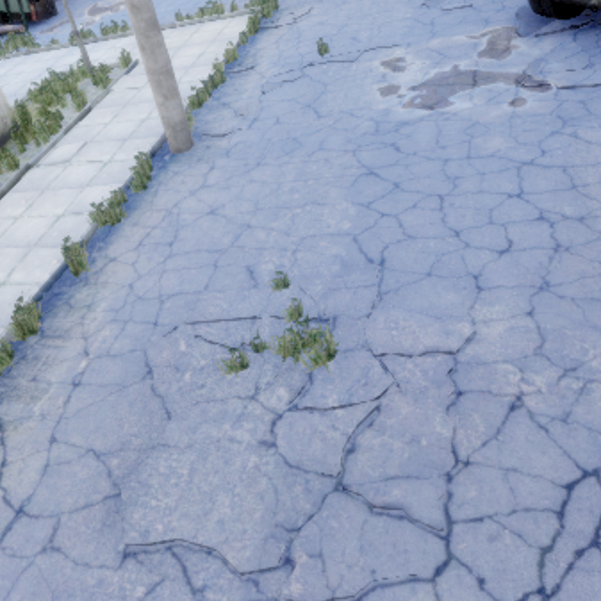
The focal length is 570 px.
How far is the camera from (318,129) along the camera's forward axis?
11083 mm

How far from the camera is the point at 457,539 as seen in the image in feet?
15.5

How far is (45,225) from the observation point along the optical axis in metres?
10.1

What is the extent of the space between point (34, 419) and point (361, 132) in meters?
7.40

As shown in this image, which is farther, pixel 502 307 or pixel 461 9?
pixel 461 9

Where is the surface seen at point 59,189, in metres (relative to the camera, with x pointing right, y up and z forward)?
(-4.88, 2.22, 11.15)

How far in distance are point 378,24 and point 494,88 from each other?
5.22 m

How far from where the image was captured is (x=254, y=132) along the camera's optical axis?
11.5m

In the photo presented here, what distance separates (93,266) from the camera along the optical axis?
8754mm

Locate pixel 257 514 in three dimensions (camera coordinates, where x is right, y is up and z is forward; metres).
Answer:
(-0.40, -1.96, 5.06)

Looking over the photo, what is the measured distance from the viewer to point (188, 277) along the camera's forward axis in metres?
8.12

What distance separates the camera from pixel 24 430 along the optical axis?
626cm

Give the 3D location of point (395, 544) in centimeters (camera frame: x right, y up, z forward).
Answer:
(76, -203, 473)

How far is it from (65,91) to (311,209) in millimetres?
10625

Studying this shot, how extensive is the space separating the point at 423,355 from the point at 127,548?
361 cm

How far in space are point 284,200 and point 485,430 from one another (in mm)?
5126

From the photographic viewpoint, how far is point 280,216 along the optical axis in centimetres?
895

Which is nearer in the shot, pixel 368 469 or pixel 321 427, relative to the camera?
pixel 368 469

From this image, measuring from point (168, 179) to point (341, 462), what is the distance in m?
7.09

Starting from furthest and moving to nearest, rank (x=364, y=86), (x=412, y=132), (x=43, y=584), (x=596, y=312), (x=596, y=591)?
1. (x=364, y=86)
2. (x=412, y=132)
3. (x=596, y=312)
4. (x=43, y=584)
5. (x=596, y=591)

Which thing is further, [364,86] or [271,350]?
[364,86]

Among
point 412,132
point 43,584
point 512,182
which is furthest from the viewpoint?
point 412,132

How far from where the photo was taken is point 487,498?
4971mm
